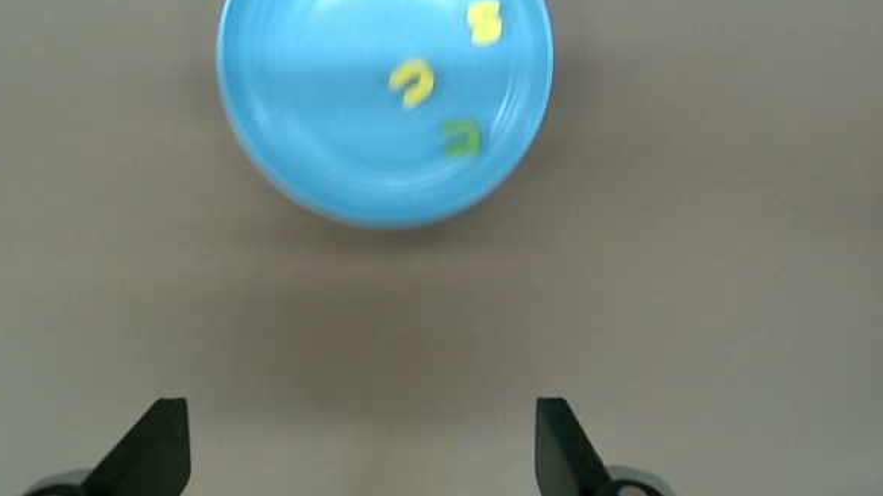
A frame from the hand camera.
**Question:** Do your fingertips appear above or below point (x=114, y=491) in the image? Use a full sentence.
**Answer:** In the image, the fingertips are above point (x=114, y=491).

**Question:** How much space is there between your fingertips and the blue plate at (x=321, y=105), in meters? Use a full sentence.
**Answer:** Measured at the fingertips, my distance to the blue plate at (x=321, y=105) is 0.240m.

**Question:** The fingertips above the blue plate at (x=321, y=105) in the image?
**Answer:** No.

